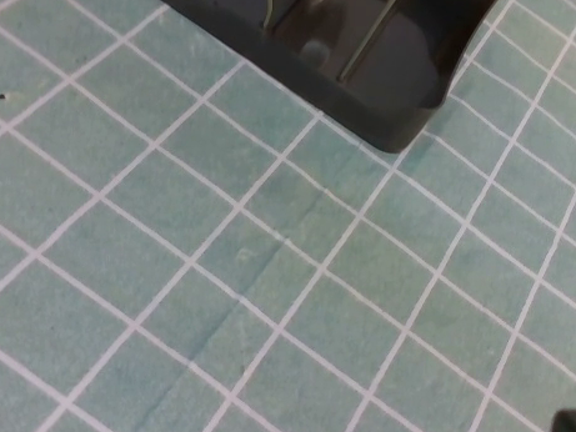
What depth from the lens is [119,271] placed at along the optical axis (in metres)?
0.31

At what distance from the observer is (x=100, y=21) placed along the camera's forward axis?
37.9 cm

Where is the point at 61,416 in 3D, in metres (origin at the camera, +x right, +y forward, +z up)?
(-0.082, 0.274, -0.073)

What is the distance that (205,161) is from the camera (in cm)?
35.6

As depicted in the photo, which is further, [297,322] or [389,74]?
[389,74]

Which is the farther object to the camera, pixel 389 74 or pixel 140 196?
pixel 389 74

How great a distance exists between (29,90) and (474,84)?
0.26 m

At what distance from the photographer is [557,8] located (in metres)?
0.54

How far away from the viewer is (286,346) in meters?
0.32

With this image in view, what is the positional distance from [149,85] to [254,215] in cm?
8.2

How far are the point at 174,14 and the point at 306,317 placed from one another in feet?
0.58

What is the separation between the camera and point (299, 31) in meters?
0.43

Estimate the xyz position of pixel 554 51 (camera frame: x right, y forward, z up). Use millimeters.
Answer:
(176, 509, 108)

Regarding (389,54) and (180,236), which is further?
(389,54)

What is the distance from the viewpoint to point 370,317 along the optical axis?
1.120 feet

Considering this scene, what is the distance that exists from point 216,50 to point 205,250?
0.12 m

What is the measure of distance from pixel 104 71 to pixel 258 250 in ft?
0.37

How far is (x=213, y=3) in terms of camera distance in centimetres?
38.9

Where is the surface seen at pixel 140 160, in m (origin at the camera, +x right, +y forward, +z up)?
(-0.066, 0.344, 0.025)

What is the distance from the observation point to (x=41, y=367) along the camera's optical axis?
0.921 ft

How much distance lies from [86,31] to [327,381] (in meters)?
0.20
